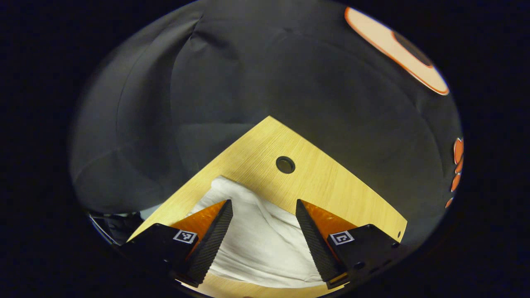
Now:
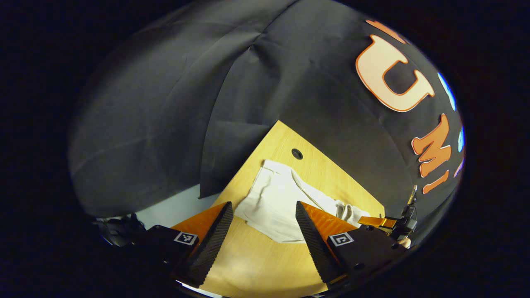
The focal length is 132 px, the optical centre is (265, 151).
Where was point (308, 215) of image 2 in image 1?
on the gripper
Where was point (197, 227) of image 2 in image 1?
on the gripper
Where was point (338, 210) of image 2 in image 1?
hidden
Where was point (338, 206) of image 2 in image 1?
hidden
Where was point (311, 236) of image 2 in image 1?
on the gripper
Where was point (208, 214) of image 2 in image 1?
on the gripper
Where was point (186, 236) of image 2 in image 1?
on the gripper
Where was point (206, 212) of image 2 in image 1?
on the gripper
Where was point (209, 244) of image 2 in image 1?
on the gripper
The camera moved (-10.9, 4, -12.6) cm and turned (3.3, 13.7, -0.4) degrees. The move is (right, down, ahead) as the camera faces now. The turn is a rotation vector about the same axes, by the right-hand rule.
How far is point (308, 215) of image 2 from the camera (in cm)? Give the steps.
Match in image 1: it moves with the camera, so can't triangulate
Estimated depth ~ 10.9 cm
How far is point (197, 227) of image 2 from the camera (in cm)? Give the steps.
Match in image 1: it moves with the camera, so can't triangulate
Estimated depth ~ 8.1 cm
